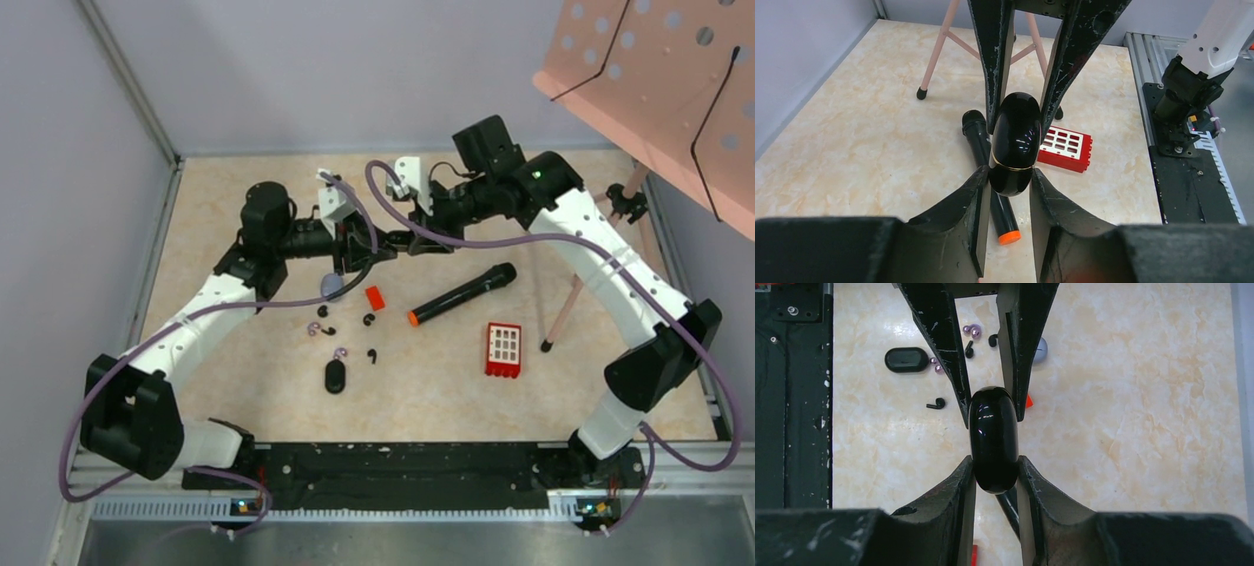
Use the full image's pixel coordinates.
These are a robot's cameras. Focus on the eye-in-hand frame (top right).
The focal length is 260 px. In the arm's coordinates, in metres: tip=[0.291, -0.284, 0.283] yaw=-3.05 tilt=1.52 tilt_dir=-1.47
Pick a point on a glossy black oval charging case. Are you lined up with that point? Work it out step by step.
Glossy black oval charging case: at (1014, 143)
Going straight down, the gripper lands at: (1012, 268)
Gap right in the picture ≈ 0.003 m
Gap up in the picture ≈ -0.007 m, after correcting for the viewing angle (in raw pixels, the point is above the landing spot)
Picture right, in the arm's axes = (cos(yaw), sin(yaw)) = (cos(-3.05), sin(-3.05)) = (-0.996, -0.091)
Picture up, in the arm's axes = (-sin(yaw), cos(yaw)) = (0.091, -0.996)
Move = gap right × picture right + gap up × picture up = 0.003 × (-0.996, -0.091) + (-0.007) × (0.091, -0.996) = (-0.004, 0.007) m
Goal = tip + move = (0.291, -0.284) + (-0.004, 0.007) = (0.287, -0.277) m
Length of the move = √((-0.004)² + 0.007²) = 0.008 m
Lined up (within 0.02 m)? 0.008 < 0.02, so yes
